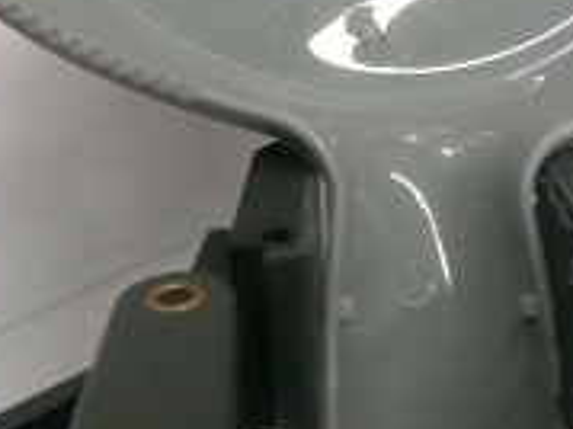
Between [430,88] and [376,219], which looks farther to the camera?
[430,88]

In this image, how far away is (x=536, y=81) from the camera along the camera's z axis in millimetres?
123

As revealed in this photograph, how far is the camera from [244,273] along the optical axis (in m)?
0.084

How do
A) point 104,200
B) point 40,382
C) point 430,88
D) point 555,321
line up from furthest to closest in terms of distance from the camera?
point 104,200 > point 40,382 > point 430,88 > point 555,321

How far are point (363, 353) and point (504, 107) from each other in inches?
2.01

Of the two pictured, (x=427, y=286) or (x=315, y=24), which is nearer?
(x=427, y=286)

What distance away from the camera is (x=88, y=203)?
189mm

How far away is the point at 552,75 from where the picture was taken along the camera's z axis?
122 millimetres

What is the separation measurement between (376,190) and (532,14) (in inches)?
2.22

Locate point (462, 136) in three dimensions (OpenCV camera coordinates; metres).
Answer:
(0.027, -0.012, 0.106)

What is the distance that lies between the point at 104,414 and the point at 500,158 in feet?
0.224

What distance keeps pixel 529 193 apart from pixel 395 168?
20 mm

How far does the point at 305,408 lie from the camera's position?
87 mm

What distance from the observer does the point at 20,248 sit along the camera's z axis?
180 millimetres

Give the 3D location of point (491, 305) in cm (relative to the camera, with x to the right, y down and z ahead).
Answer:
(2.8, 1.3, 9.3)

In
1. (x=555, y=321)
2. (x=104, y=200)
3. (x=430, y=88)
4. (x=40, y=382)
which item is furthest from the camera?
(x=104, y=200)

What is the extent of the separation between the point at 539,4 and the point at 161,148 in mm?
110

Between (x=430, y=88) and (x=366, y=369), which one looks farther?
(x=430, y=88)

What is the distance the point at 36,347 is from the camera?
0.550ft

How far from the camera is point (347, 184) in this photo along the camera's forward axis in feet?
0.341

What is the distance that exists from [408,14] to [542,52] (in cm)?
2.6

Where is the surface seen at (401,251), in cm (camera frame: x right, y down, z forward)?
(1.7, 0.5, 9.8)

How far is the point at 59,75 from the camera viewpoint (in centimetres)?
21.0
